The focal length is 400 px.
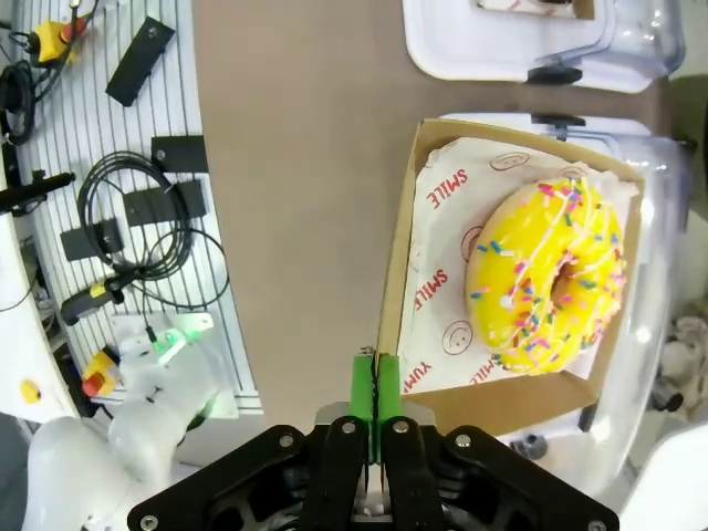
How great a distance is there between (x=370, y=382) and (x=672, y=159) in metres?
0.511

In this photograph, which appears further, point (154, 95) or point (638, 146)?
point (154, 95)

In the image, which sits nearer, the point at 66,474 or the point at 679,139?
the point at 66,474

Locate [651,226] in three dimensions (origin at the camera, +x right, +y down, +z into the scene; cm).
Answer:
(37.7, -6.1, 41.3)

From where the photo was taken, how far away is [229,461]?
0.287ft

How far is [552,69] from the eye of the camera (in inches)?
12.88

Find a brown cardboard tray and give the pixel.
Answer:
(399, 266)

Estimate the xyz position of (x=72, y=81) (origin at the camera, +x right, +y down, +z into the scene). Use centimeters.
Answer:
(-51.3, -35.1, 54.1)

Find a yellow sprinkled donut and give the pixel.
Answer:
(548,277)

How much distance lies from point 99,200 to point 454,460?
29.05 inches

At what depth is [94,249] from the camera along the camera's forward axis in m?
0.625

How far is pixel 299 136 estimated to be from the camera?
430mm

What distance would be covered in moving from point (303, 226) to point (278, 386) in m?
0.237

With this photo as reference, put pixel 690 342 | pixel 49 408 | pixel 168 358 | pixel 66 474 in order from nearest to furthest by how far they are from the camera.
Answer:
pixel 66 474
pixel 168 358
pixel 49 408
pixel 690 342

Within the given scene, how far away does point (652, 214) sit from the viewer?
1.340 feet

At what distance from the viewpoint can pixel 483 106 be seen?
40.1 cm

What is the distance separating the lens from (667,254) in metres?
0.423

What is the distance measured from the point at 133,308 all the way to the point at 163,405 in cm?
22.6

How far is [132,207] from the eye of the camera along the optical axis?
60.7 cm
